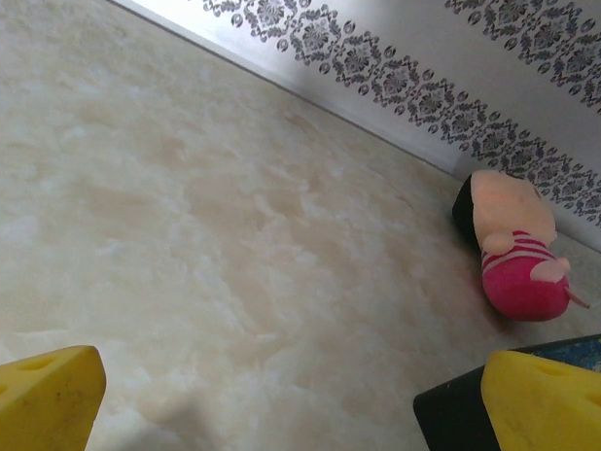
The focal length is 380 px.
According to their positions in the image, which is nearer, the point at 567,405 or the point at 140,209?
the point at 567,405

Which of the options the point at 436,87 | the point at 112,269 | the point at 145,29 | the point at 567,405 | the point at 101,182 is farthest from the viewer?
the point at 436,87

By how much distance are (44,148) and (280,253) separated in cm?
18.8

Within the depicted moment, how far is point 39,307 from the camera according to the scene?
7.86 inches

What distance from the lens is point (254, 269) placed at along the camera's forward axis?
288mm

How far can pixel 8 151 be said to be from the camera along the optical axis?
24.6 centimetres

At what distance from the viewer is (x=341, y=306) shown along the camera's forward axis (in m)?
0.310

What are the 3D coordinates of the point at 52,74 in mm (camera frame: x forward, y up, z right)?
(307, 125, -205)

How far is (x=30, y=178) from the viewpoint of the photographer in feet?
0.796

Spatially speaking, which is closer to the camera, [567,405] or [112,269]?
[567,405]

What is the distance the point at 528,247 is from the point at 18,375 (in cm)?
43.5

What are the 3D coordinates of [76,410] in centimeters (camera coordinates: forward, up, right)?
(8.2, -4.1, -5.0)

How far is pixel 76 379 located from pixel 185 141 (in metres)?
0.283

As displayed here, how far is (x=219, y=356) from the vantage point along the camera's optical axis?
9.20 inches

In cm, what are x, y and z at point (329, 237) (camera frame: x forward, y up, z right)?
(35.4, -1.1, 2.6)

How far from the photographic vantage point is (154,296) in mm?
236

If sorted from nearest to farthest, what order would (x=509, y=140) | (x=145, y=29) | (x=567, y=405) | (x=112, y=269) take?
(x=567, y=405), (x=112, y=269), (x=145, y=29), (x=509, y=140)

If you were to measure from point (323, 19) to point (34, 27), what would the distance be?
29.3cm

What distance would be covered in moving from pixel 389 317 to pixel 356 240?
0.080 meters

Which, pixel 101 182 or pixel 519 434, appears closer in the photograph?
pixel 519 434

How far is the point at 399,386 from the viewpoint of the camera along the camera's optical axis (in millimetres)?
289

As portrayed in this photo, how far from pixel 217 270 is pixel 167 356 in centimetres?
7.1

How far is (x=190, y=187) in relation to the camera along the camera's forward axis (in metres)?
0.307
